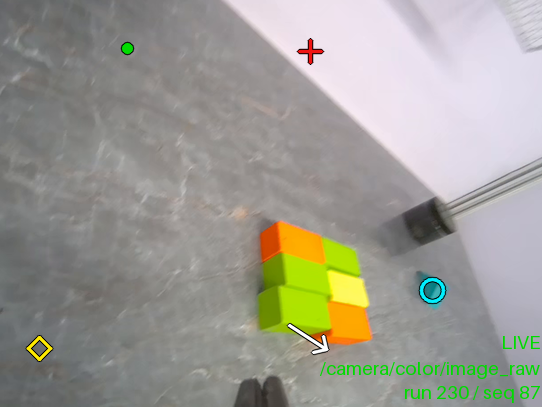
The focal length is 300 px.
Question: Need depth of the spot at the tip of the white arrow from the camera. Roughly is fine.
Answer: It's roughly 291 mm from the lens.

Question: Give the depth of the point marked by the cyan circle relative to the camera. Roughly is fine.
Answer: Roughly 496 mm from the viewpoint.

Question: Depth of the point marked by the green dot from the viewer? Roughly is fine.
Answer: It's about 298 mm away.

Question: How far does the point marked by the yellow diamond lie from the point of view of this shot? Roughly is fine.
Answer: I'd estimate 149 mm.

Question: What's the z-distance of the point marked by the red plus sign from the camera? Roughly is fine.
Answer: Maybe 576 mm.

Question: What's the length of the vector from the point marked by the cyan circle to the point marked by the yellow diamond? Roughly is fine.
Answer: About 521 mm.

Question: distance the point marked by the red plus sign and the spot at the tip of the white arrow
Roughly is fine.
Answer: roughly 485 mm

